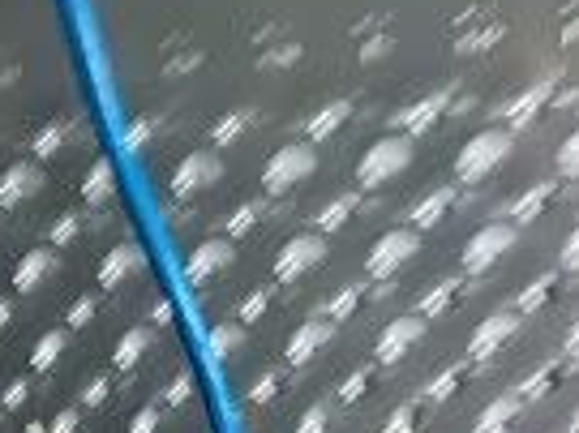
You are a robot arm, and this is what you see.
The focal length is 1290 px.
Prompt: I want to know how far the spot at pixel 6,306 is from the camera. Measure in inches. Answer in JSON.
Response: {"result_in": 11.5}

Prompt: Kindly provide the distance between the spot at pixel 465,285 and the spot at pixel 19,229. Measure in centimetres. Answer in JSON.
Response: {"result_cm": 9.8}

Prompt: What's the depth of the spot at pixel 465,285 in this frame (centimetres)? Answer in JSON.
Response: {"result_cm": 27.3}

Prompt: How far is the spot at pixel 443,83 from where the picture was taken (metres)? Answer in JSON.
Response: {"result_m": 0.261}

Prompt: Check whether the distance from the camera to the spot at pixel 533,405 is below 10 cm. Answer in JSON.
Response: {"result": false}

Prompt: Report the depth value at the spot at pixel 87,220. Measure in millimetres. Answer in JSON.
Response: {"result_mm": 282}

